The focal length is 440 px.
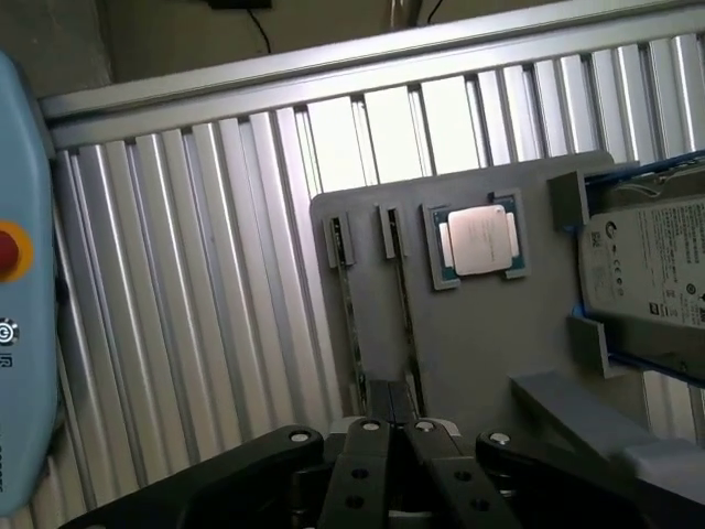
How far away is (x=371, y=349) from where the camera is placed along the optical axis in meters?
0.30

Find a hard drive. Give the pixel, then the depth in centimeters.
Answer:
[650, 277], 22.1 centimeters

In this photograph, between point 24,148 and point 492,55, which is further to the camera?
point 492,55

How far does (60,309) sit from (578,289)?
1.184 feet

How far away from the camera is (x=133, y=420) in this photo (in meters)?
0.31

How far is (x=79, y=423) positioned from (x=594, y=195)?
0.38 meters

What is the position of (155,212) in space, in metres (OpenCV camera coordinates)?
(-0.137, -0.040, 0.303)

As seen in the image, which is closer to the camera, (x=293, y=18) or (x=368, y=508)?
(x=368, y=508)

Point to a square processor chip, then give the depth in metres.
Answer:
(479, 238), 0.279 metres

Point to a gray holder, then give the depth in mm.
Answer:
[474, 365], 295 mm

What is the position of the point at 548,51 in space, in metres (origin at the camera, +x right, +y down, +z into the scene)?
(0.136, -0.151, 0.297)

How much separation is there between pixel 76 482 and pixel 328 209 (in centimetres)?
26.6

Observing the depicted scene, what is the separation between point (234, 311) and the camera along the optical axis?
0.30 metres

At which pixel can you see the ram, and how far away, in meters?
(404,320), 0.293 meters

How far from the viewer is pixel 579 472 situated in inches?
3.42

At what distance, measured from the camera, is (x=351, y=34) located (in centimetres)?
113.8

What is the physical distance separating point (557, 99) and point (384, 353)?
0.695ft

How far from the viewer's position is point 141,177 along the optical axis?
0.996 ft

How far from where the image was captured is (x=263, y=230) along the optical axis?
0.996 feet

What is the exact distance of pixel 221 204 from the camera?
0.994 ft

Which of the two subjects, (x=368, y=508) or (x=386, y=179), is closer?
(x=368, y=508)
